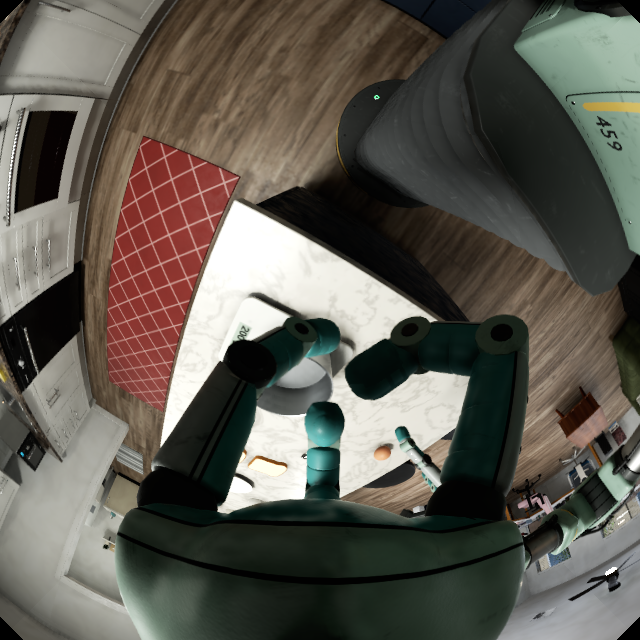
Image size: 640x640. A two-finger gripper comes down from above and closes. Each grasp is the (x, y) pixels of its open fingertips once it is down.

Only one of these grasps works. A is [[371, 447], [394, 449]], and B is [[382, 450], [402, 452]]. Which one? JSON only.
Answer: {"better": "A", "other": "finger_hits_object"}

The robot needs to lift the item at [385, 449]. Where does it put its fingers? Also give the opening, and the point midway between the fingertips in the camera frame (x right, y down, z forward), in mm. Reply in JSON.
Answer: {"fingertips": [[366, 452], [396, 446]], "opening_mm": 85, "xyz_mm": [172, 364, 664]}

